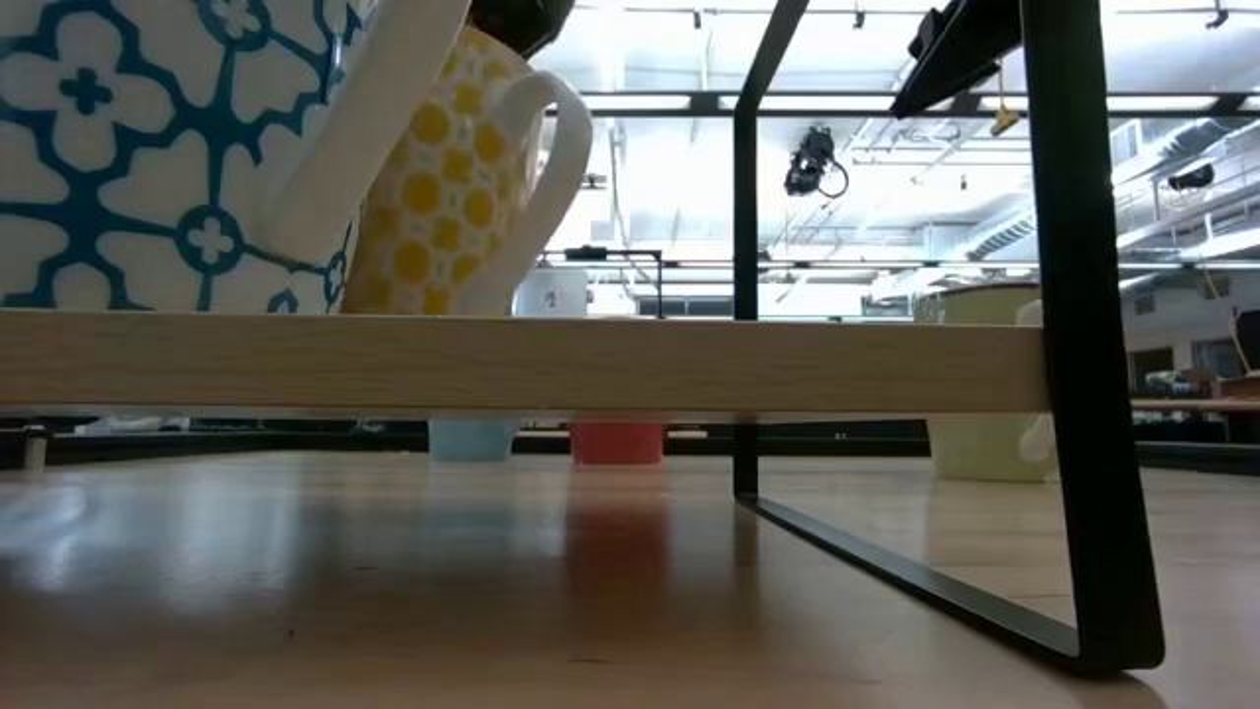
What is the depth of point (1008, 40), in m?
0.358
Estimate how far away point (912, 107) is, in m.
0.409
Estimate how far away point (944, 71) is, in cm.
37.0
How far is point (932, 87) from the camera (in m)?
0.373
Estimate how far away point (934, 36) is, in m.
0.415
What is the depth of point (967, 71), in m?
0.367
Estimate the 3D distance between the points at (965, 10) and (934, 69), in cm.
3.3
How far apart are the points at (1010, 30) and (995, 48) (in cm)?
1.1
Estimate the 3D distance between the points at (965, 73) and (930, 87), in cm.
1.9
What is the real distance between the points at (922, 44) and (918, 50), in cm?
0.5
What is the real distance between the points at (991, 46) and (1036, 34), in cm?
2.3
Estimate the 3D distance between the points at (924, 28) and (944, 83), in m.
0.087
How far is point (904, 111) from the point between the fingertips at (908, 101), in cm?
1.6
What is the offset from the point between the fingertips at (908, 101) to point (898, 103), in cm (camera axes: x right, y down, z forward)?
0.0, -0.5, 1.5
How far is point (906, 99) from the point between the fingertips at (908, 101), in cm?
1.7
